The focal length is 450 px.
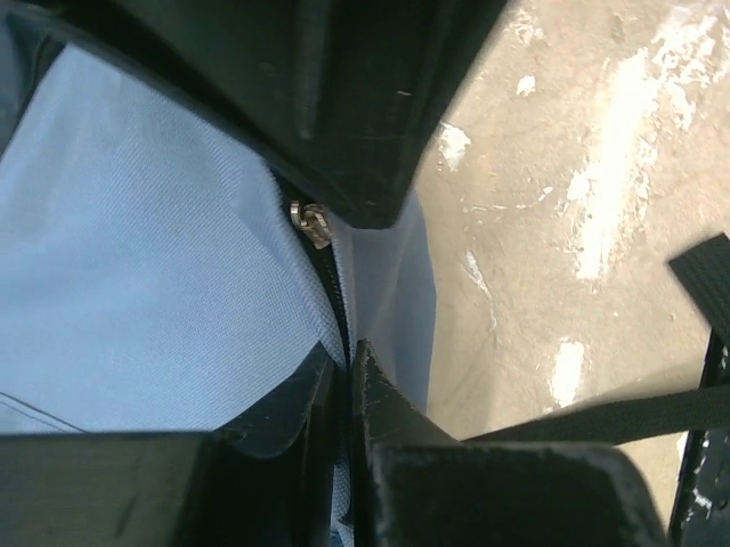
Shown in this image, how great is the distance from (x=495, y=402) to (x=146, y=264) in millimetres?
193

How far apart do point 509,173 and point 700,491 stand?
19.0 cm

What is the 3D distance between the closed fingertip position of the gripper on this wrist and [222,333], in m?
0.060

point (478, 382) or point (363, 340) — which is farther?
point (478, 382)

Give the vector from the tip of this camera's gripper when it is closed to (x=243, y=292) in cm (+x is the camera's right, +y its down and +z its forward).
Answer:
(-4.2, -1.9, 2.4)

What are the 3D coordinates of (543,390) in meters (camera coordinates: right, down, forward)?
(0.094, 0.062, 0.242)

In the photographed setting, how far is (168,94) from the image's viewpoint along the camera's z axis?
0.228ft

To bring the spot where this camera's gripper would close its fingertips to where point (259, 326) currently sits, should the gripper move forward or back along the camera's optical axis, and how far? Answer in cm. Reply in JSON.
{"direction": "forward", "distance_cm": 2.0}

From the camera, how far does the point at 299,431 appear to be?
2.92 inches

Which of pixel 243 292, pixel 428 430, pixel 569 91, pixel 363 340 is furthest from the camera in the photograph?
pixel 569 91

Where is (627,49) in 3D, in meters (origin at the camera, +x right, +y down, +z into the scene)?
(0.128, -0.114, 0.221)

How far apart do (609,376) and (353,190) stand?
200mm

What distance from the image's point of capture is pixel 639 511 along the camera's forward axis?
31mm

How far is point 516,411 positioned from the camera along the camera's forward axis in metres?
0.246

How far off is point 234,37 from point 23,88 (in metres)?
0.235

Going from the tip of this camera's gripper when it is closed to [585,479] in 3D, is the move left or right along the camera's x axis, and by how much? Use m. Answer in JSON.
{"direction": "right", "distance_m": 0.023}

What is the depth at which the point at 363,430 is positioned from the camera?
77 millimetres

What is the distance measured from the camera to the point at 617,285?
0.753 feet

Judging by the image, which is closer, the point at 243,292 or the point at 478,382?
the point at 243,292

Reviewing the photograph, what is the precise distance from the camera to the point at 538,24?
0.230 meters

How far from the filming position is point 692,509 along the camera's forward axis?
225mm

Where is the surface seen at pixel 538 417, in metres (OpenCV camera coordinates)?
(0.092, 0.077, 0.243)

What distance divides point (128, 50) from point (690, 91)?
252 mm

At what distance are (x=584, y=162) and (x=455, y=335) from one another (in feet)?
0.375

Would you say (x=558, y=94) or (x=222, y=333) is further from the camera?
(x=558, y=94)

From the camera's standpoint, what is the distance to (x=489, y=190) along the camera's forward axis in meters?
0.242

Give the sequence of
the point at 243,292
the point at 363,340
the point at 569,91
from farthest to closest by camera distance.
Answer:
the point at 569,91, the point at 243,292, the point at 363,340
